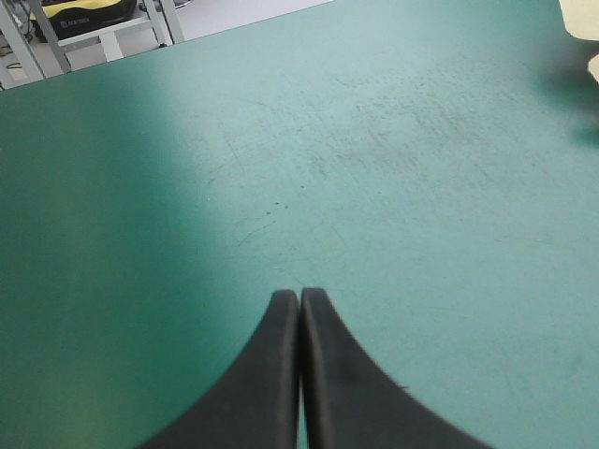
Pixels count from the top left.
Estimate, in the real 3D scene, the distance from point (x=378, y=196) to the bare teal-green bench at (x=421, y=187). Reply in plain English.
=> The vector from point (x=378, y=196) to the bare teal-green bench at (x=421, y=187) has a length of 37 mm.
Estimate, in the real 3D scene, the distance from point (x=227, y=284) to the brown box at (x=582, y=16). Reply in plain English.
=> The vector from point (x=227, y=284) to the brown box at (x=582, y=16) has a length of 412 mm.
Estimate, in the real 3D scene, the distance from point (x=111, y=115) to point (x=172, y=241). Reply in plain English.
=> The vector from point (x=111, y=115) to point (x=172, y=241) has a length of 243 mm.
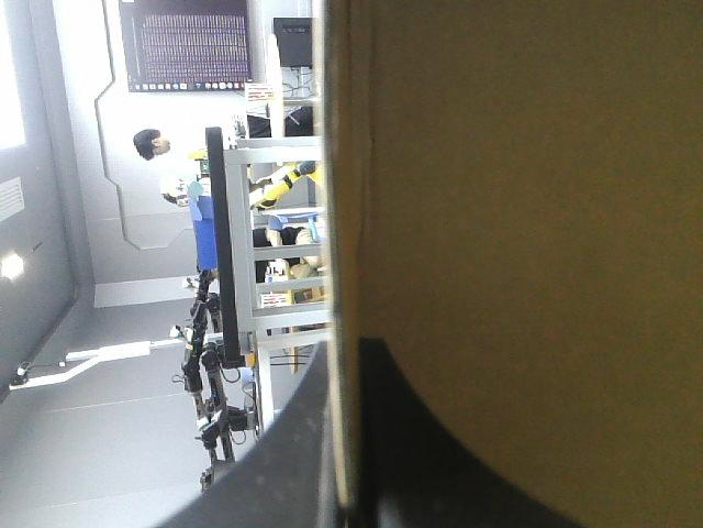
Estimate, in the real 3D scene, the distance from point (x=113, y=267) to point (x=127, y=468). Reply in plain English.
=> The vector from point (x=113, y=267) to point (x=127, y=468) has a length of 2449 mm.
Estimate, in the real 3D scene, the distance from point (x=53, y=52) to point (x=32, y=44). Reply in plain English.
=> The vector from point (x=53, y=52) to point (x=32, y=44) has a length of 161 mm.
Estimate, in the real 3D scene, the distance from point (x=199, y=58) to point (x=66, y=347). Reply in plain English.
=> The vector from point (x=199, y=58) to point (x=66, y=347) has a length of 2847 mm.
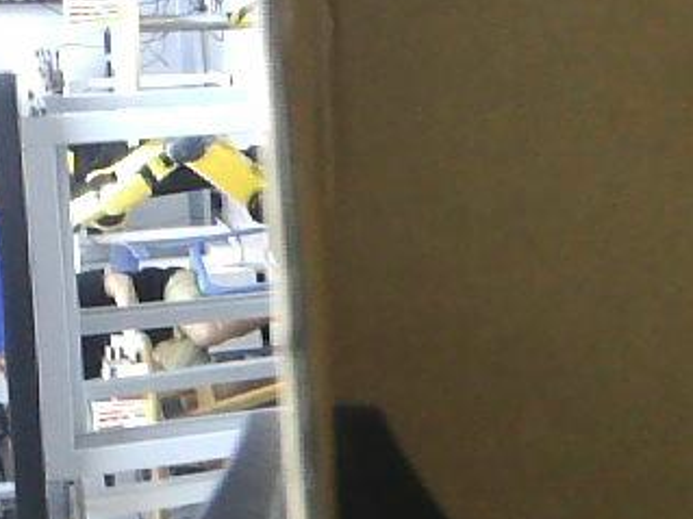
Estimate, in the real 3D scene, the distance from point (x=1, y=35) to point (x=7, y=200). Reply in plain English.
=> The vector from point (x=1, y=35) to point (x=7, y=200) has a length of 3570 mm.
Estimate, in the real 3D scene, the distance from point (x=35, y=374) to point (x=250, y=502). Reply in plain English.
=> The vector from point (x=35, y=374) to point (x=250, y=502) has a length of 2036 mm.
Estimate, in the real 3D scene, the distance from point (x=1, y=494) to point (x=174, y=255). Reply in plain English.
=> The vector from point (x=1, y=494) to point (x=174, y=255) has a length of 1549 mm.
